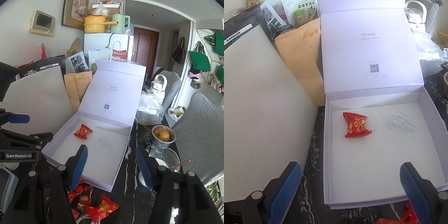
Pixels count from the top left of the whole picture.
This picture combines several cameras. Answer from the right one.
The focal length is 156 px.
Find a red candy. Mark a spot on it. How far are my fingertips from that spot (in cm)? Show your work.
Where the fingertips would meet: pixel (350, 160), depth ~ 13.1 cm
Red candy: pixel (356, 125), depth ~ 31.0 cm
Forward = object depth - fingertip depth = 31.0 - 13.1 = 17.9 cm
Right of the fingertips ~ 1.2 cm
Down from the fingertips ~ -2.3 cm
Straight-line distance = sqrt(forward**2 + right**2 + down**2) = sqrt(17.9**2 + 1.2**2 + (-2.3)**2) = 18.1 cm
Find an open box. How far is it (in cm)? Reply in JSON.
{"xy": [438, 119], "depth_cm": 27.7}
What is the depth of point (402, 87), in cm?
33.0
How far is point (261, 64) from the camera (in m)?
0.21
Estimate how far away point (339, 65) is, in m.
0.33
